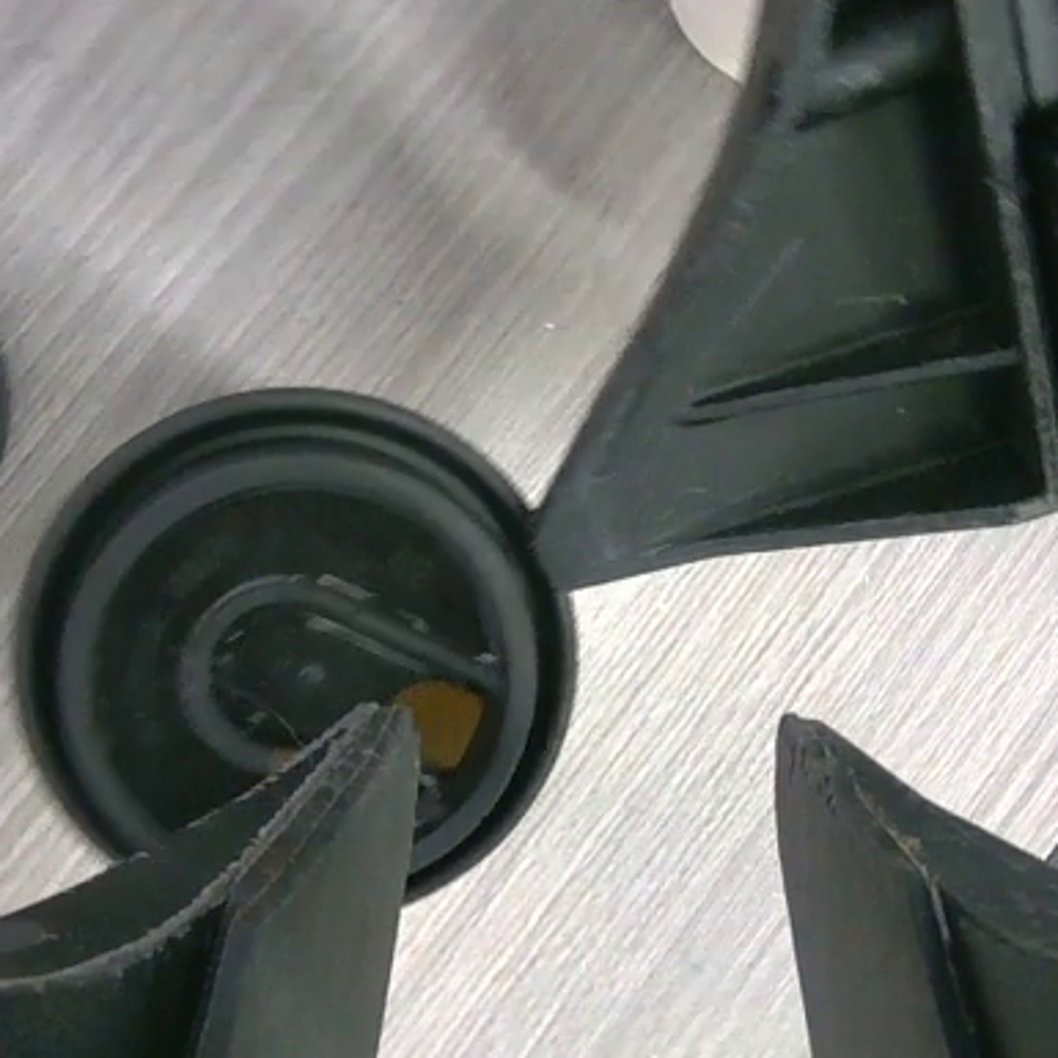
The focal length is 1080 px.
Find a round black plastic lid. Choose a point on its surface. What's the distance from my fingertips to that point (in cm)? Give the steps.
Where the fingertips would meet: at (591, 734), depth: about 14.9 cm
Round black plastic lid: at (292, 556), depth: about 16.6 cm
Forward = object depth - fingertip depth = 16.6 - 14.9 = 1.7 cm
Right of the fingertips: about -4.6 cm
Down from the fingertips: about -2.5 cm
Total distance = sqrt(forward^2 + right^2 + down^2) = sqrt(1.7^2 + (-4.6)^2 + (-2.5)^2) = 5.5 cm
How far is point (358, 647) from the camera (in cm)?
17.1
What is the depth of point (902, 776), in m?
0.354
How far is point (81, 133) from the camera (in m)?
0.252
